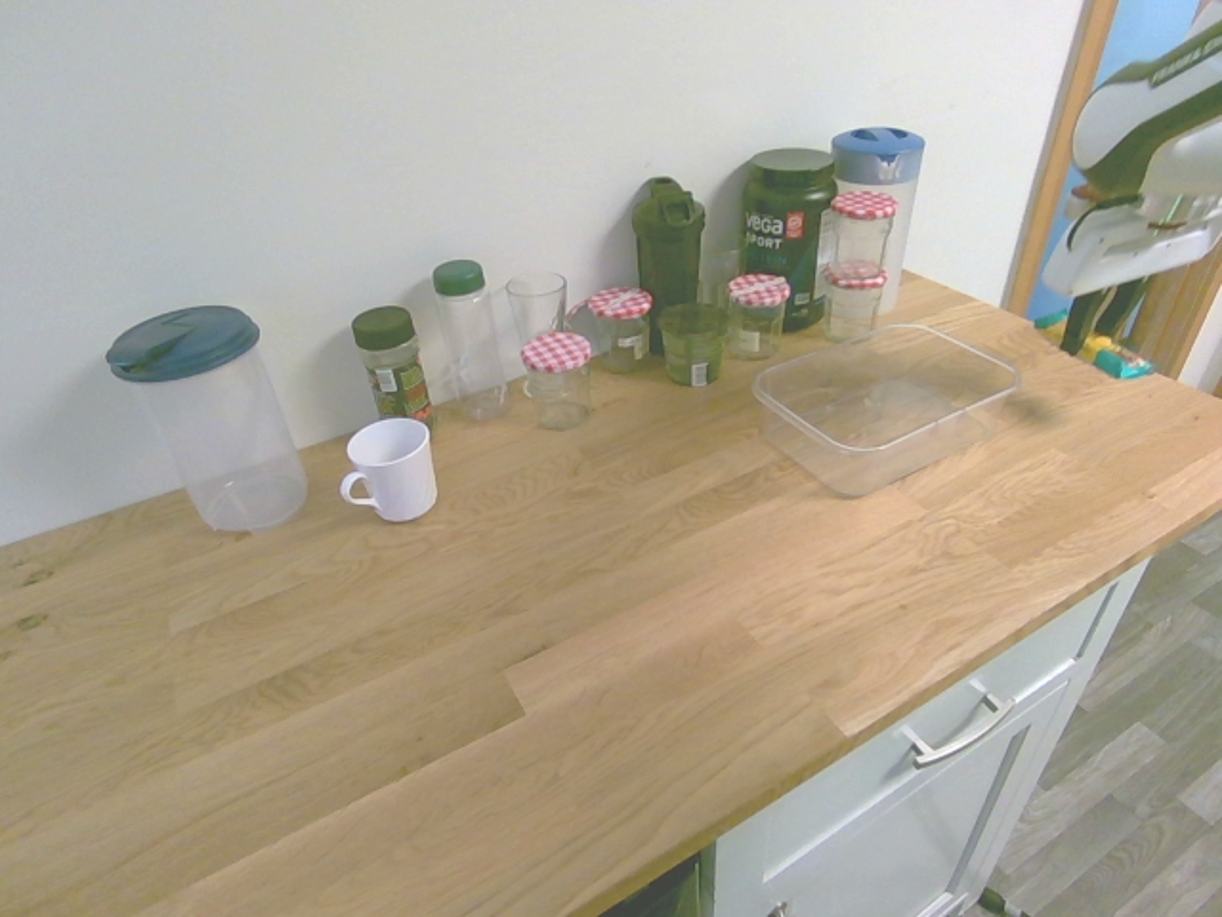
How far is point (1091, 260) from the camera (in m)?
0.724
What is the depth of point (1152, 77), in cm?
55.1
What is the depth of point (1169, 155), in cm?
57.5
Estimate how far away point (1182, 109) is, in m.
0.520
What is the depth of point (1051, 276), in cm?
75.3
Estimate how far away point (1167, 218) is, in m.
0.700
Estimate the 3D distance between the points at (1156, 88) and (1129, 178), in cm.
7.1
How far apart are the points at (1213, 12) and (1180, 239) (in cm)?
21.8
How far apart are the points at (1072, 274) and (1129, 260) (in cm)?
6.9
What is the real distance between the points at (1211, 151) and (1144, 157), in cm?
5.0
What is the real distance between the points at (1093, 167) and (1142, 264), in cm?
20.9
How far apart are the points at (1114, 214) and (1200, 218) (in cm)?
7.2
